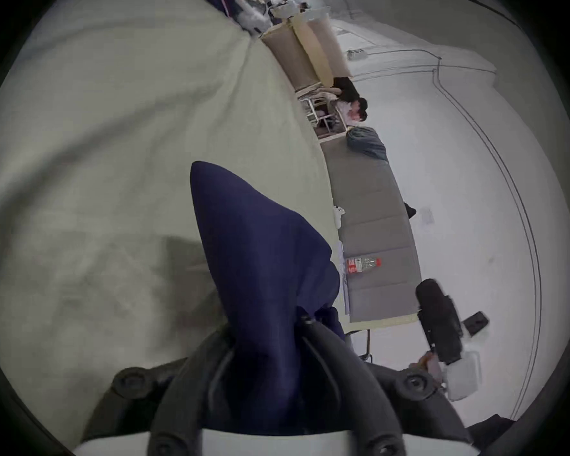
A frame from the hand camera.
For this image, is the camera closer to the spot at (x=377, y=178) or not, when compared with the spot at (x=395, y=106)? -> yes
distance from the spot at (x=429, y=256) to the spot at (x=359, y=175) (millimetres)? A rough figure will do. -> 1502
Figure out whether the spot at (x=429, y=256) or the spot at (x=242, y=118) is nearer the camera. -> spot at (x=242, y=118)
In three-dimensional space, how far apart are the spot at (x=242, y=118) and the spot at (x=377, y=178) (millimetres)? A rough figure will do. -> 880
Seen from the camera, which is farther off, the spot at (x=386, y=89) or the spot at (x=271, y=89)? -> spot at (x=386, y=89)
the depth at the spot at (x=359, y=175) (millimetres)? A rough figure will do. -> 955
